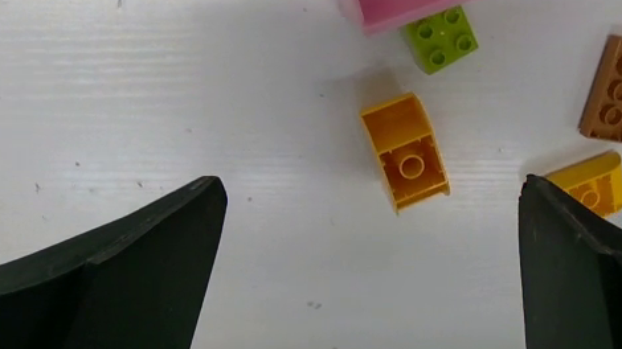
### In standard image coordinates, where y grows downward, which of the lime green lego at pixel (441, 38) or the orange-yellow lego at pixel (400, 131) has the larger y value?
The orange-yellow lego

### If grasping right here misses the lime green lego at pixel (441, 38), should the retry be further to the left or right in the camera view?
Right

